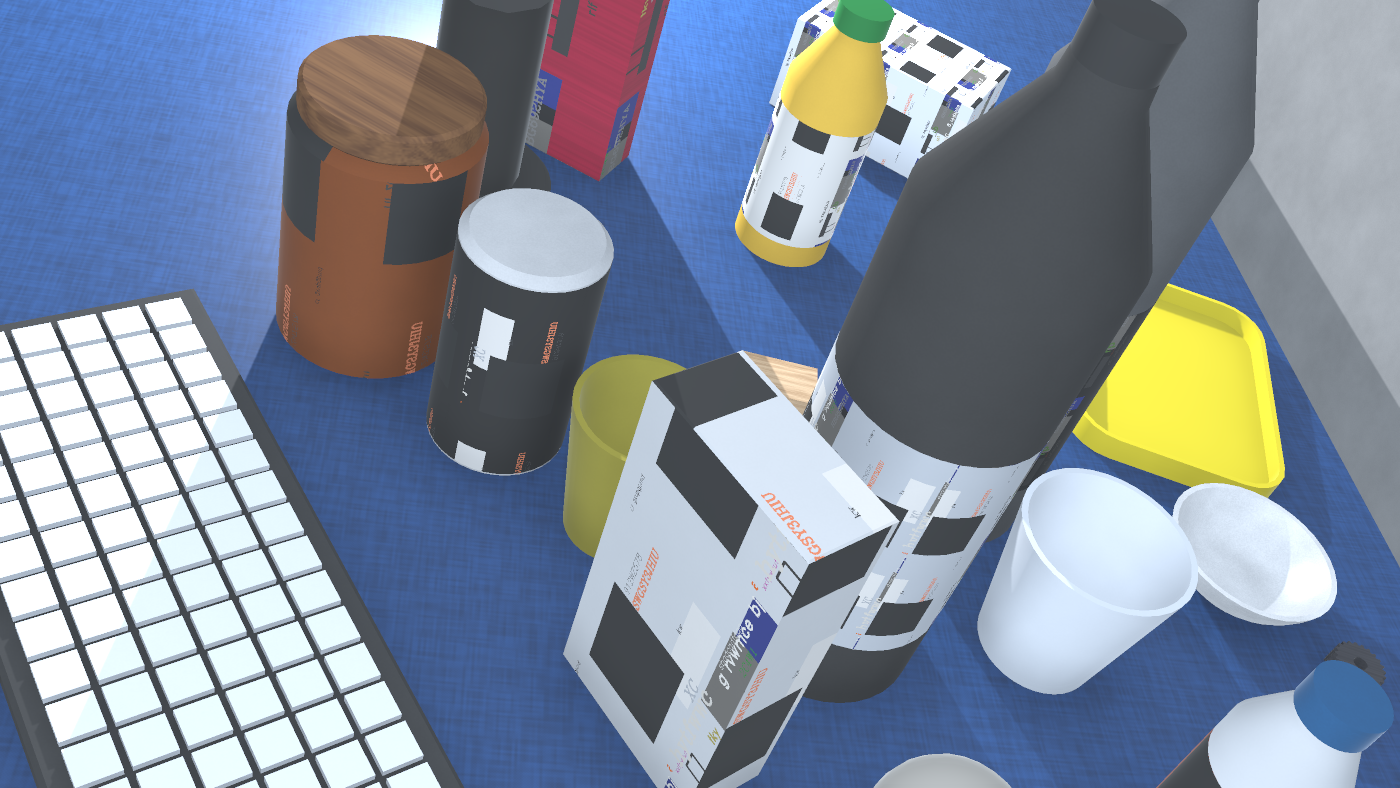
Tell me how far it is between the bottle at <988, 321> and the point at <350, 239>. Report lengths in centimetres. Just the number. 28.8
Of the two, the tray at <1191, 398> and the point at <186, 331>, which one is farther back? tray at <1191, 398>
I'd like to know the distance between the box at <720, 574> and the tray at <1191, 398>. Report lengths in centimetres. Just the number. 45.4
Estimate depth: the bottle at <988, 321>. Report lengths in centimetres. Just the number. 43.6
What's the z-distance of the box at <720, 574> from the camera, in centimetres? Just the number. 45.5
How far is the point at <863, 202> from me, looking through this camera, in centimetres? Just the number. 86.7
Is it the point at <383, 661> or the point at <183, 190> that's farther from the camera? point at <183, 190>
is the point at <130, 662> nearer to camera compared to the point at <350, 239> Yes.
